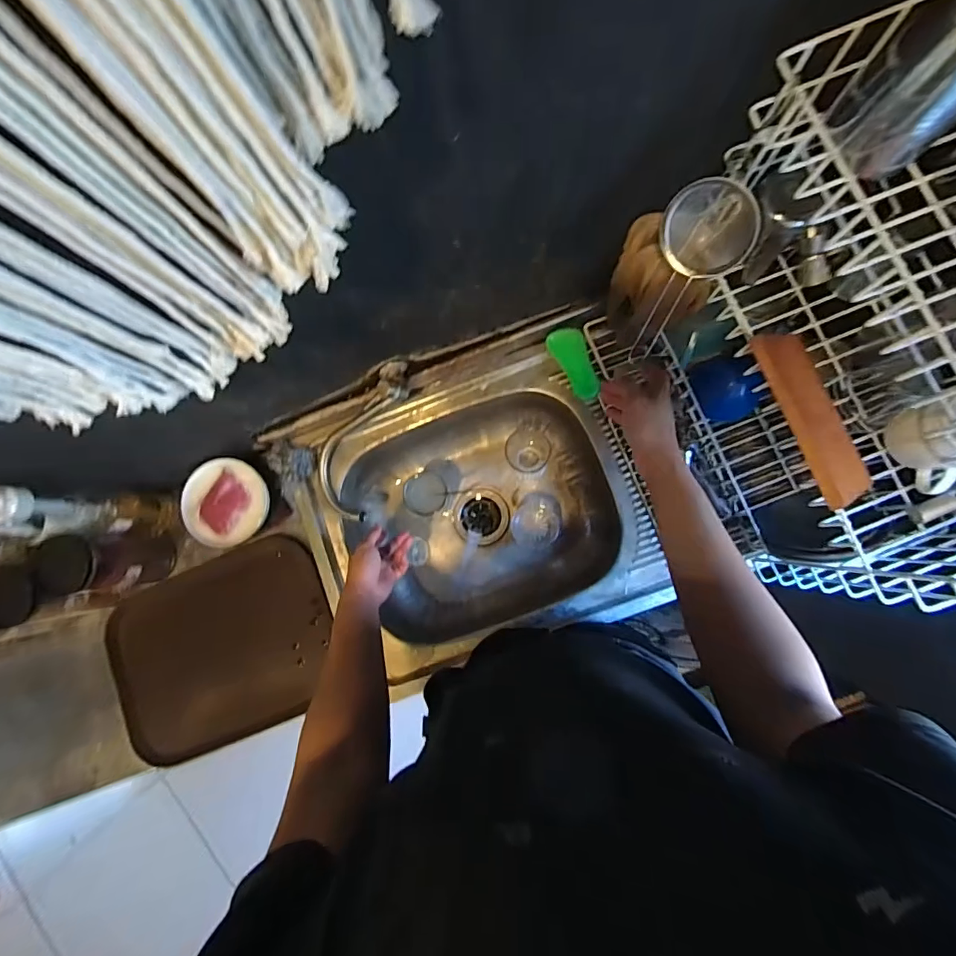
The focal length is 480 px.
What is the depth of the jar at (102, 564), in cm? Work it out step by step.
Endpoints: (29, 571), (177, 548)
Actual size ~ 24.4 cm
Apparent size = sqrt((177 - 29)**2 + (571 - 548)**2) = 150 px
Depth = focal length * actual size / apparent size = 480 * 24.4 / 150 = 78.1 cm
